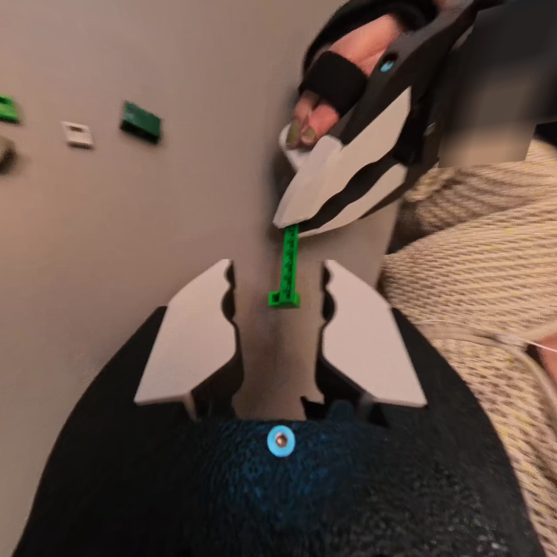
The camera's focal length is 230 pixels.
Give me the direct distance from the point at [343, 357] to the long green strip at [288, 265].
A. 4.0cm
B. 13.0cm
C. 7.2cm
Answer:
C
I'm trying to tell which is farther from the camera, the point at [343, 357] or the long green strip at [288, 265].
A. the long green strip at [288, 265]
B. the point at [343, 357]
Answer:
A
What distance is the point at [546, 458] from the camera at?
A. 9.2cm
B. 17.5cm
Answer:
B
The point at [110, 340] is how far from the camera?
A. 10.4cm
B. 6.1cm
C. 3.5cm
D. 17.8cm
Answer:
A
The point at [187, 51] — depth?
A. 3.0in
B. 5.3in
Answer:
B
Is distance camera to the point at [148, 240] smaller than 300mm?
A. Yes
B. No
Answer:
A
